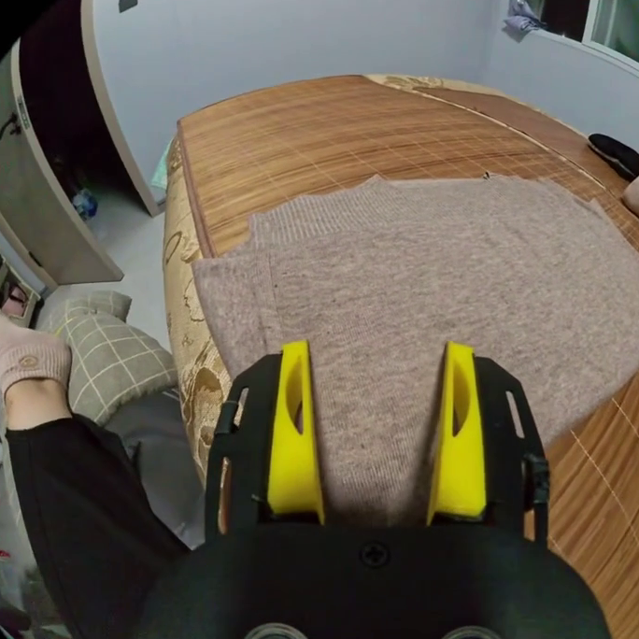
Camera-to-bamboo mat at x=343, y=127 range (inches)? 19.9 inches.
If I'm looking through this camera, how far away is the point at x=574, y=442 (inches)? 5.0 inches.
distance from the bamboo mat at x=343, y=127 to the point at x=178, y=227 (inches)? 16.0 inches.
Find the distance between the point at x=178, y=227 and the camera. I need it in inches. 14.1 inches.
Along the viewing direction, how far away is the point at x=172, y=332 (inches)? 10.8 inches.
